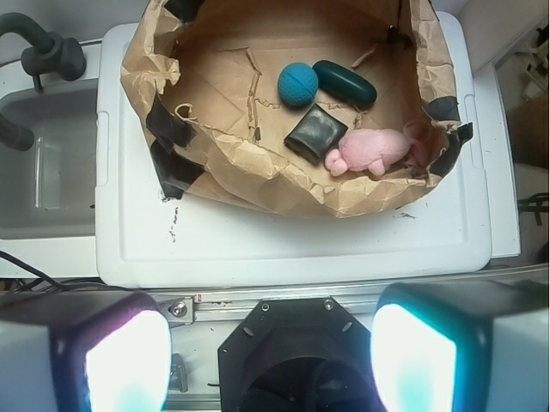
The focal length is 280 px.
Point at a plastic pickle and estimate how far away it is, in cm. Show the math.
Location: (345, 82)
Opposite edges: (314, 71), (376, 99)
Size in the image = √((376 - 314)² + (99 - 71)²) = 68 px
Real size ≈ 7.0 cm
Depth = focal length × real size / size in the image = 280 × 7.0 / 68 = 28.8 cm
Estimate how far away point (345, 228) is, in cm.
29.2
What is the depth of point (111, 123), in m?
0.315
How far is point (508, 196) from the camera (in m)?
0.289
